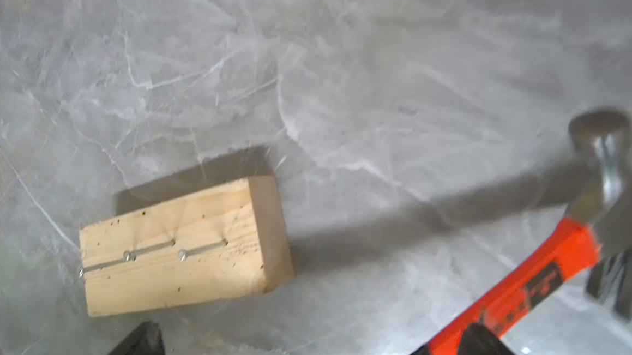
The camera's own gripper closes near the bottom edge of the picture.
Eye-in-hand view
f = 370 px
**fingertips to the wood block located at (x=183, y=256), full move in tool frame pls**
Left: 10.1 cm / down: 12.4 cm / forward: 15.8 cm.

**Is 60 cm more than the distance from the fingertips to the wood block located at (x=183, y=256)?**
Yes.

